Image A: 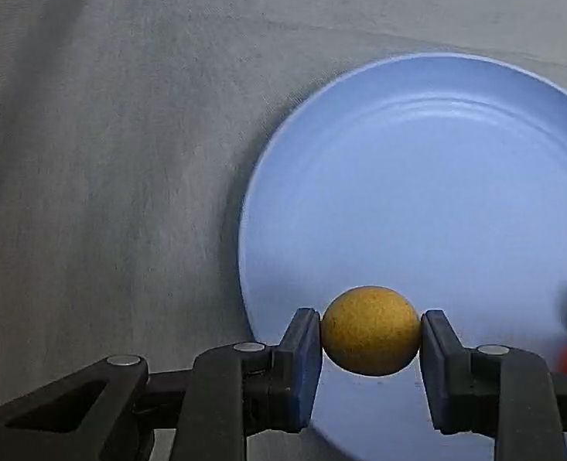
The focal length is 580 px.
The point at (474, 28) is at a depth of 0.293 metres.
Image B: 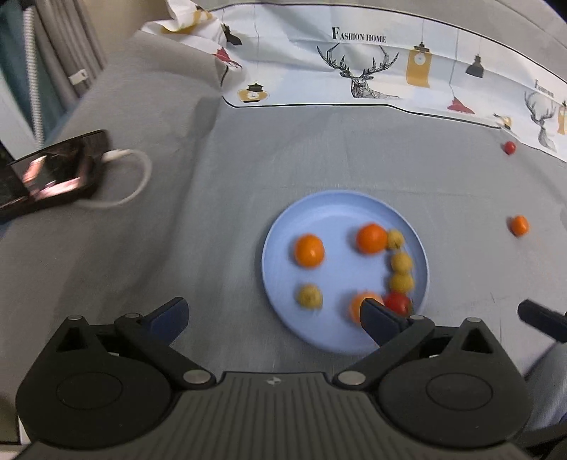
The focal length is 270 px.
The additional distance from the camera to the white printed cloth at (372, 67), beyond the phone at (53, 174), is 0.307 metres.
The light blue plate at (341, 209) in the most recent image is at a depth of 0.327 metres.
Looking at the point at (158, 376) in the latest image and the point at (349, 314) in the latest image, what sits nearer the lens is the point at (158, 376) in the latest image.
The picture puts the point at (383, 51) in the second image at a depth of 0.439 metres.
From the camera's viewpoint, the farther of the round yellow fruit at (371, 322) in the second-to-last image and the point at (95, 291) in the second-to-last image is the point at (95, 291) in the second-to-last image.
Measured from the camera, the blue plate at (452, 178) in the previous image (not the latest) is 0.251 metres away.
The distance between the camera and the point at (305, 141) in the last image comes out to 0.404 metres.
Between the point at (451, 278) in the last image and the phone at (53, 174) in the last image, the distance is 0.458 metres.
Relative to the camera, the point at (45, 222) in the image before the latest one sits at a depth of 0.242 metres.
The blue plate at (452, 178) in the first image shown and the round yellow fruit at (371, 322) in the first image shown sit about 0.140 metres from each other.
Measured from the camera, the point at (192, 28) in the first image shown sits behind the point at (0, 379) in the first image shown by 0.077 metres.
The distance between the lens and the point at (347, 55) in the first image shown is 0.282 metres.
